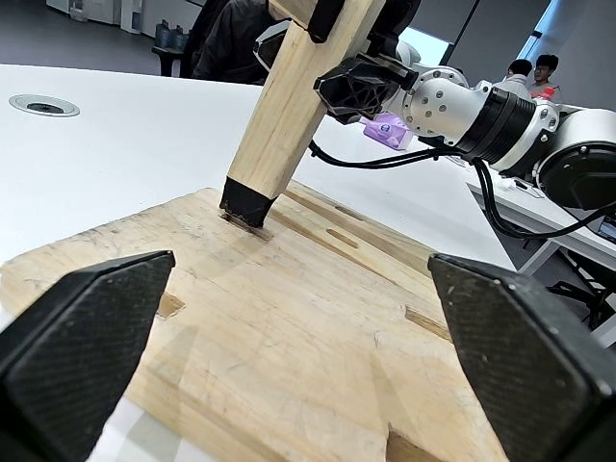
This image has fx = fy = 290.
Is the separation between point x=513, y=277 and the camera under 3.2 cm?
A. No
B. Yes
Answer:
A. No
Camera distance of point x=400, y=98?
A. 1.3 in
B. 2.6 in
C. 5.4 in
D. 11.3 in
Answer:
D. 11.3 in
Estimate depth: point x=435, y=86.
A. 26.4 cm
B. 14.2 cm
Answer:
A. 26.4 cm
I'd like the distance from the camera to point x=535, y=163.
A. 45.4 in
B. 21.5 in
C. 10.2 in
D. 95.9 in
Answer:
C. 10.2 in
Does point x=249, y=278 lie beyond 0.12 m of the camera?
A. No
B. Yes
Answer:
B. Yes
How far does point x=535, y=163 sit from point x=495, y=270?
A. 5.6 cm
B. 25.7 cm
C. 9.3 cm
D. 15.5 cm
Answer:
B. 25.7 cm
